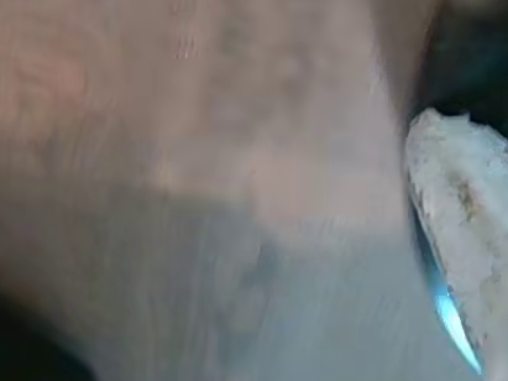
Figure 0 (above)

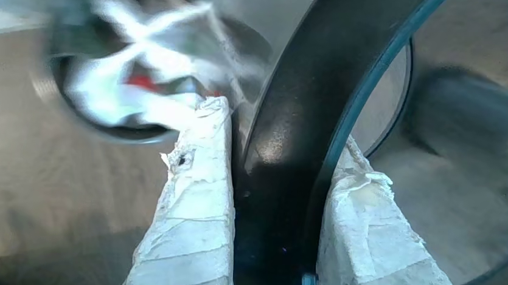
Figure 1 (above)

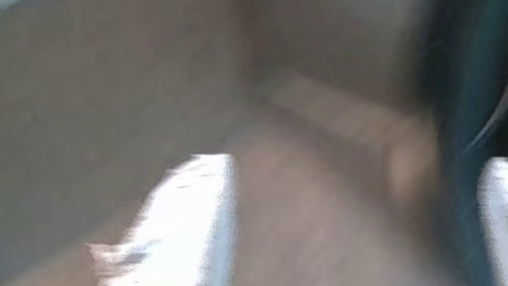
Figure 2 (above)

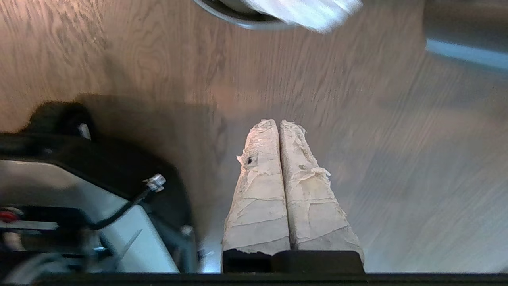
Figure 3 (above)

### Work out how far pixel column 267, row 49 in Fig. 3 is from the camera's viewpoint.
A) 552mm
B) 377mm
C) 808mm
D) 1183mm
A) 552mm

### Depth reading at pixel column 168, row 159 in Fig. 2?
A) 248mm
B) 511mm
B) 511mm

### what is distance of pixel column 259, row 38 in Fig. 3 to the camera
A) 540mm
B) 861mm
A) 540mm

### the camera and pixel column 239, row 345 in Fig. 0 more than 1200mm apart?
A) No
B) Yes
A) No

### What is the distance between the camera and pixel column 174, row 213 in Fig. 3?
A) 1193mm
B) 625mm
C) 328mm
B) 625mm

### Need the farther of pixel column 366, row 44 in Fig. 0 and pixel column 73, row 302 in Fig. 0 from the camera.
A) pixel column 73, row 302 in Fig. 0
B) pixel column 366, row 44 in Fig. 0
A) pixel column 73, row 302 in Fig. 0

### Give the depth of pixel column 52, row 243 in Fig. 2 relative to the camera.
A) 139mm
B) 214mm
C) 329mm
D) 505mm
D) 505mm

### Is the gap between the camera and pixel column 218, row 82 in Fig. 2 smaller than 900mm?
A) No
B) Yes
B) Yes

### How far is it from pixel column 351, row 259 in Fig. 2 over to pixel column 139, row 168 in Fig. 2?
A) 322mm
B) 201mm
B) 201mm

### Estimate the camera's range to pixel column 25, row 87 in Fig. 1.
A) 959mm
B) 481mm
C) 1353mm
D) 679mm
D) 679mm

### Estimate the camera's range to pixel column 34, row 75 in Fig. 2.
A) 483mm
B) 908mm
A) 483mm

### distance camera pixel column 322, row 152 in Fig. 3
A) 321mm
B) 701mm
B) 701mm

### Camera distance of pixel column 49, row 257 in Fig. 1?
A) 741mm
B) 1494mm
A) 741mm

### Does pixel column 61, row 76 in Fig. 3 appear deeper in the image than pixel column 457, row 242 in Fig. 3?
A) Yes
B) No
B) No

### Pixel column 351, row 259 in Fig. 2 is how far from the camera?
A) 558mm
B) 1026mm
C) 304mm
A) 558mm

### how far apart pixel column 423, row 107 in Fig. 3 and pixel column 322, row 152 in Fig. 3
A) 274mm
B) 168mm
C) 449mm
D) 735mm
A) 274mm

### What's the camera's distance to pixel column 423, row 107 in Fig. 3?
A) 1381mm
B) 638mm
B) 638mm

